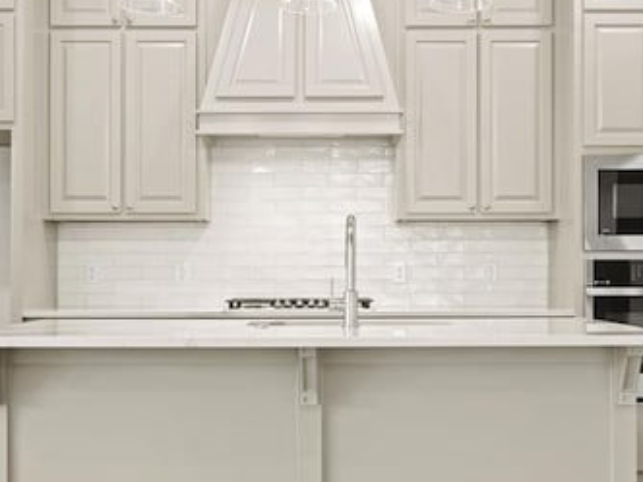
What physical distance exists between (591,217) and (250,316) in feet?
5.71

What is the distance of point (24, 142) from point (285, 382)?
7.98 feet

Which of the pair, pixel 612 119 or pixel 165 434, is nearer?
pixel 165 434

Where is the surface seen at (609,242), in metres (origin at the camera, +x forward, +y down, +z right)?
(4.76, 0.01, 1.40)

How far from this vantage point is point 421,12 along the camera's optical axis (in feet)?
16.6

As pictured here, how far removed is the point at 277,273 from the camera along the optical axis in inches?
212

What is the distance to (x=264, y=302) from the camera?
5.02m

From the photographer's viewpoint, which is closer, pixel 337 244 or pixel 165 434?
pixel 165 434

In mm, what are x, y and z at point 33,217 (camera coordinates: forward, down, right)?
(4933, -117, -1447)

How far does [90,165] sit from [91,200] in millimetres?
180

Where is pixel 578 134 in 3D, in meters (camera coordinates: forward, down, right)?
(4.76, -0.52, 1.25)

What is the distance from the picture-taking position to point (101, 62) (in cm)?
506

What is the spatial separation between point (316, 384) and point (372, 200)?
252 cm

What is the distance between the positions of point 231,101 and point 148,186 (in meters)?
0.63

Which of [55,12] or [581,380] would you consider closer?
[581,380]

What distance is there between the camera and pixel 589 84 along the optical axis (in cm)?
477

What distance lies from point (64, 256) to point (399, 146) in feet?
6.31

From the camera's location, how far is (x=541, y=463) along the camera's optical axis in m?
3.02

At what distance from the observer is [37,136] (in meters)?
5.00

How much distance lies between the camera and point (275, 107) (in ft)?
16.1

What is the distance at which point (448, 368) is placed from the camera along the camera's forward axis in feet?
9.92
